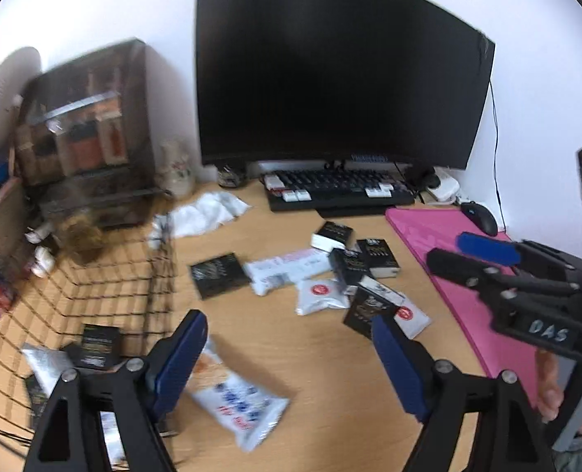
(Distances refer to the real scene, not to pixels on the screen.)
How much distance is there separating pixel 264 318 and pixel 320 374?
3.54 inches

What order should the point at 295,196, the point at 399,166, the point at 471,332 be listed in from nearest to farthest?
the point at 471,332, the point at 295,196, the point at 399,166

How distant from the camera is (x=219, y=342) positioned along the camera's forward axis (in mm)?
243

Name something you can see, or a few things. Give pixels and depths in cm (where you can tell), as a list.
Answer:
- silver pouch (45,364)
- black box (100,346): 18.4 cm
- wooden desk (332,376): 22.0 cm

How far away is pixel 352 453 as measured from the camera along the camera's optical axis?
0.511 ft

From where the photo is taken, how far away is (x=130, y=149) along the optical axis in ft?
1.054

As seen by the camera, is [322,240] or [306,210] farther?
[306,210]

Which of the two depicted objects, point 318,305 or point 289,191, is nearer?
point 318,305

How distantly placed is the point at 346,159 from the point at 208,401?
38.9 centimetres

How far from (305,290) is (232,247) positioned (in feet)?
0.436

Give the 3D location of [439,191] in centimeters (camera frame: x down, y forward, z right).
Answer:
(-10.8, 52.4, 35.3)

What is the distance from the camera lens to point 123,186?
0.338 metres

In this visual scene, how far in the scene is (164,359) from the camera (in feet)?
0.230

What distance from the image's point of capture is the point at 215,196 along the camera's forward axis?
425mm

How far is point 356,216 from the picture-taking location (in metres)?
0.453

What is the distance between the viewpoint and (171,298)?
0.924 ft

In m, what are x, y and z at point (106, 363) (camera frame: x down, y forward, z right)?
(0.121, 0.171, -0.177)

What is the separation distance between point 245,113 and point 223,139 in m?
0.049
